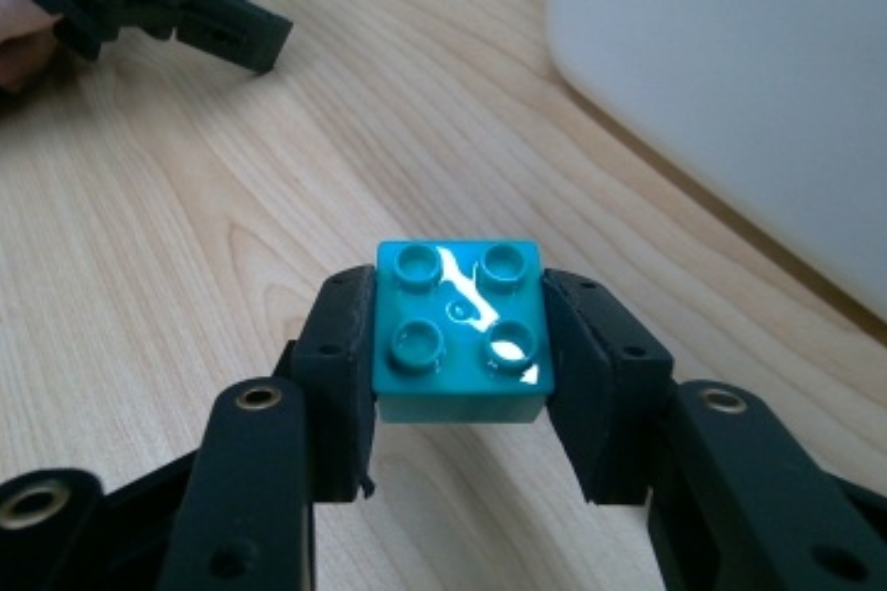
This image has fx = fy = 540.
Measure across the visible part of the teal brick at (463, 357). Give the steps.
Real span ≈ 3.6 cm
Edge pixels: (463, 242), (463, 422)
Span in the image = 422 - 242 = 180 px
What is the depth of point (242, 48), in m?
0.21
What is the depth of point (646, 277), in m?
0.15
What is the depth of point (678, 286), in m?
0.15
